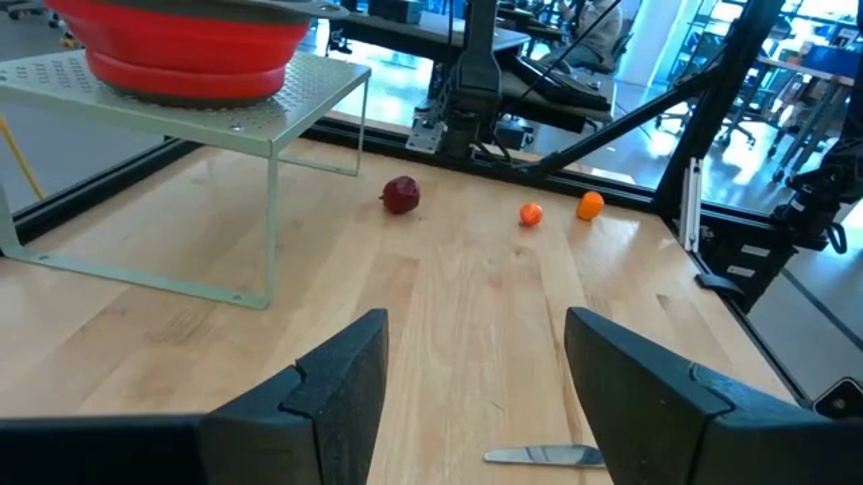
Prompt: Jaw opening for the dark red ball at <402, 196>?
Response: 1.9 inches

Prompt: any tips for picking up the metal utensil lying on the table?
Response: It's thin and flat on the wood, so come in low and pinch it across its narrow sides without pressing hard into the table.

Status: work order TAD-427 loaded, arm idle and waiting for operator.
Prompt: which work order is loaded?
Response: The loaded work order is TAD-427.

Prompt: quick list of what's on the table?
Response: metal rack, red bowl-like container, dark red round item, two small orange items, metal utensil

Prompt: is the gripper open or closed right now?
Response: The gripper is open, with a wide gap between its two black fingers.

